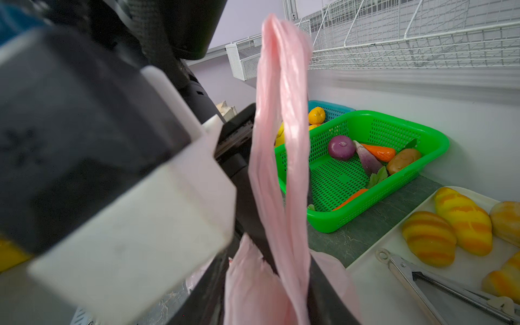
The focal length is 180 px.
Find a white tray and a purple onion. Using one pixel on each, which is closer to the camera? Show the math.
White tray: pixel (380, 281), depth ~ 29.2 cm
Purple onion: pixel (341, 148), depth ~ 52.0 cm
Depths: 29.2 < 52.0
Closer: white tray
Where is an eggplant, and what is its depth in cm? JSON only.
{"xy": [367, 162], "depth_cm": 47.4}
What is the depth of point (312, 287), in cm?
6.9
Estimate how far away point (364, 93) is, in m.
0.56
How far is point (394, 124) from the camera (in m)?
0.48
